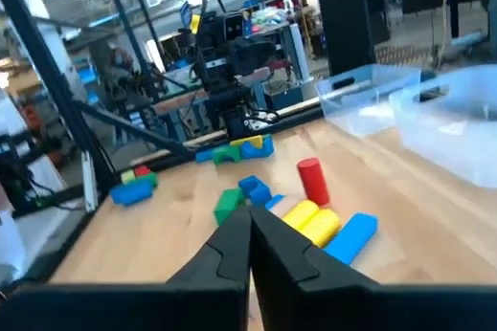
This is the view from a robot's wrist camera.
Operator: If someone who confuses left with right were asked to point at the object on the right here, which would they point at, the green block at [233, 197] or the red cylinder at [309, 166]?
Robot: the green block
Operator: Spin the picture a full turn in its own plane. Which side of the green block at [233, 197] is the blue block at [356, 233] on then, left or right?
Robot: right
